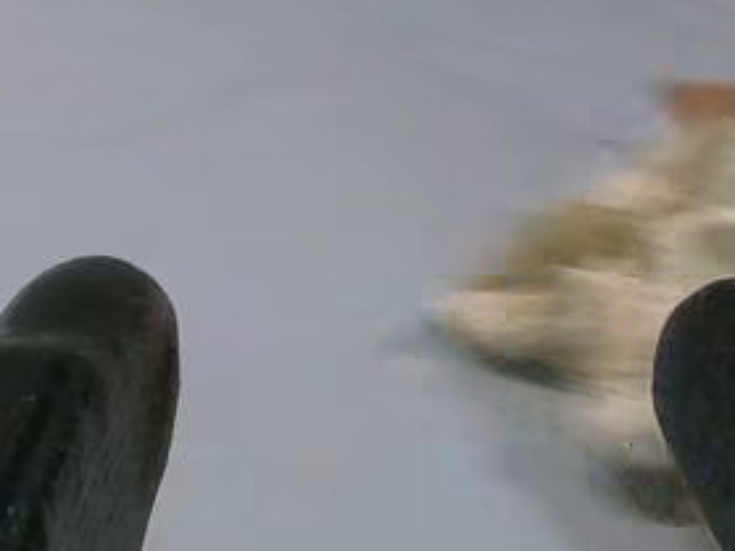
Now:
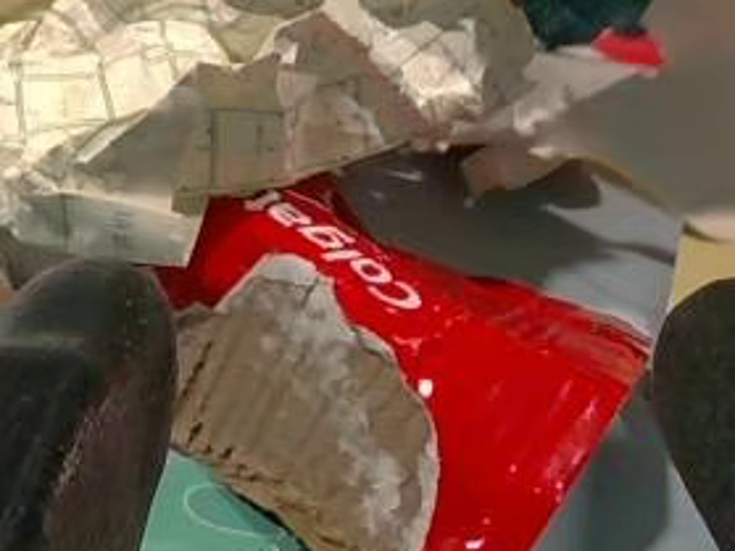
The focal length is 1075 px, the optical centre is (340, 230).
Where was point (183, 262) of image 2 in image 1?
out of view
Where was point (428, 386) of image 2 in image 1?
out of view
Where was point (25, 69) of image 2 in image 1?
hidden
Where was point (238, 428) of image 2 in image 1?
out of view
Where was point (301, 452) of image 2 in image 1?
out of view
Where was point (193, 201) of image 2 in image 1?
out of view
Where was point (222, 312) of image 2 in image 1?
out of view
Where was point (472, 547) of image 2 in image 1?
out of view
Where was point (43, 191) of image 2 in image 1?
out of view
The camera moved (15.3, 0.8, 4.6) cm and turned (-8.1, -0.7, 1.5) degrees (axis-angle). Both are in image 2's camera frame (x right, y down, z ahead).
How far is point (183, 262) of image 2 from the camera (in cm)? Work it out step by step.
Same point in image 1: out of view, so can't triangulate
Estimated depth ≈ 17.7 cm
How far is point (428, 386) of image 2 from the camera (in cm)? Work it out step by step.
Same point in image 1: out of view, so can't triangulate
Estimated depth ≈ 16.1 cm
